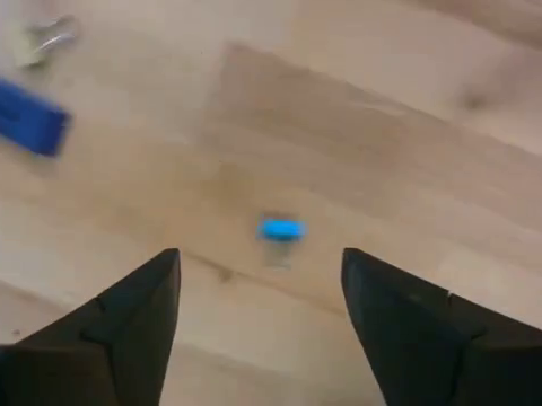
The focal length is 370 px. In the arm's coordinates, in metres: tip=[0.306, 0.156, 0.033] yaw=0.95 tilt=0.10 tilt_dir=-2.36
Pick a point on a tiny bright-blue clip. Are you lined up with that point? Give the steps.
Tiny bright-blue clip: pixel (281, 230)
Where the gripper would land: (273, 219)
Offset right in the picture ≈ 0.003 m
Offset up in the picture ≈ -0.005 m
Picture right, in the arm's axes = (cos(yaw), sin(yaw)) = (cos(0.95), sin(0.95)) = (0.582, 0.813)
Picture up, in the arm's axes = (-sin(yaw), cos(yaw)) = (-0.813, 0.582)
Move = offset right × picture right + offset up × picture up = 0.003 × (0.582, 0.813) + (-0.005) × (-0.813, 0.582) = (0.006, 0.000) m
New position = tip + move = (0.306, 0.156) + (0.006, 0.000) = (0.312, 0.156) m
Distance to move = √(0.006² + 0.000²) = 0.006 m
Lined up (within 0.02 m)? 0.006 < 0.02, so yes
